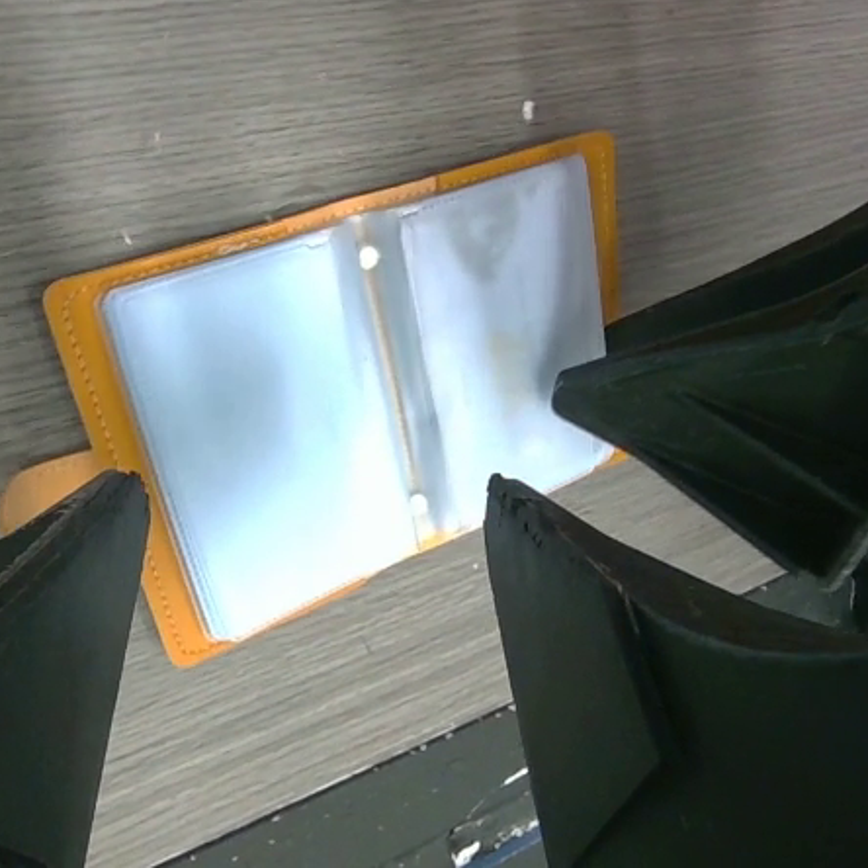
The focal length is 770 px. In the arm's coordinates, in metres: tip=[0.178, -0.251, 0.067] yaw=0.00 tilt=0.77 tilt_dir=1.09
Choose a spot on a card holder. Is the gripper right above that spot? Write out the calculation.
Card holder: at (317, 380)
Going straight down, the gripper lands at: (241, 443)
Offset right in the picture ≈ 0.020 m
Offset up in the picture ≈ 0.014 m
Picture right, in the arm's axes = (cos(yaw), sin(yaw)) = (cos(0.00), sin(0.00)) = (1.000, 0.000)
Picture up, in the arm's axes = (-sin(yaw), cos(yaw)) = (0.000, 1.000)
Move = offset right * picture right + offset up * picture up = 0.020 * (1.000, 0.000) + 0.014 * (0.000, 1.000) = (0.020, 0.014) m
New position = tip + move = (0.178, -0.251) + (0.020, 0.014) = (0.198, -0.237) m
Length of the move = sqrt(0.020^2 + 0.014^2) = 0.024 m
Lined up (within 0.02 m)? 0.024 >= 0.02, so no
